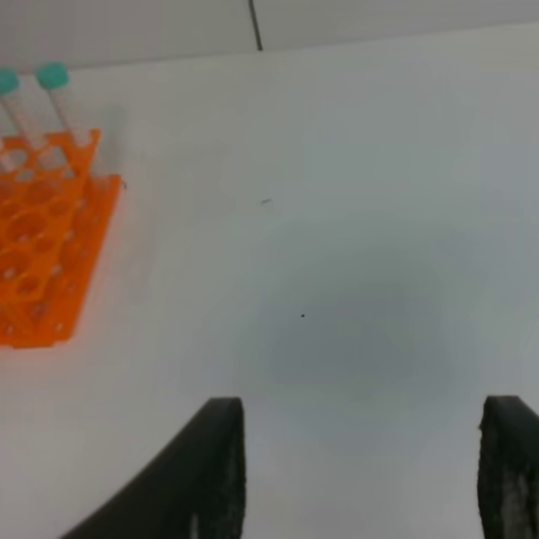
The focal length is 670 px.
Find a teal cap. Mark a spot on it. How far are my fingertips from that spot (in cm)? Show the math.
Where the fingertips would meet: pixel (360, 447), depth ≈ 12.0 cm
Teal cap: pixel (51, 75), depth ≈ 47.8 cm
Ahead = object depth − fingertip depth = 47.8 − 12.0 = 35.8 cm
Right of the fingertips ≈ -20.3 cm
Down from the fingertips ≈ -16.9 cm
Distance = √(ahead² + right² + down²) = √(35.8² + (-20.3)² + (-16.9)²) = 44.5 cm
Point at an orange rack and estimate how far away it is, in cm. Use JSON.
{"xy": [43, 219], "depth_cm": 47.5}
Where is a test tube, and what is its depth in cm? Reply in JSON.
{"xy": [3, 83], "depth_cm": 47.9}
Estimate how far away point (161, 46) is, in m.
0.68
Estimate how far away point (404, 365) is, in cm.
42.8
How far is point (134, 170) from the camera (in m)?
0.58
